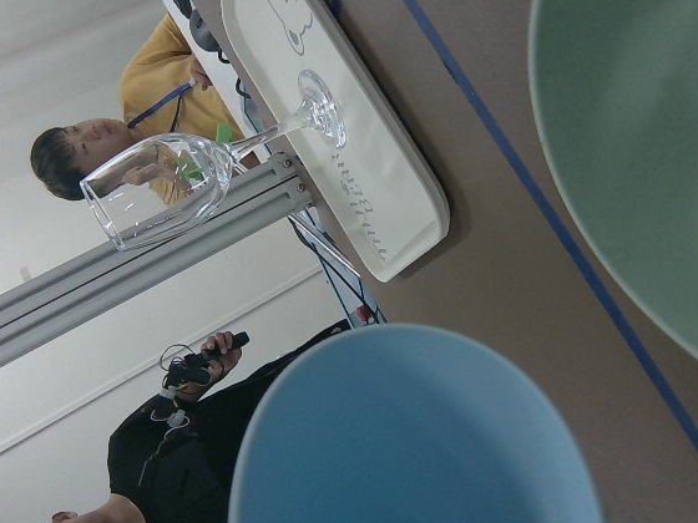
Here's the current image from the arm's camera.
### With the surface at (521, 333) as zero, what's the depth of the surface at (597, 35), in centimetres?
-22 centimetres.

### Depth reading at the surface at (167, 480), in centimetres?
115 centimetres.

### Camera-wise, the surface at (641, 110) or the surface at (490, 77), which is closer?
The surface at (641, 110).

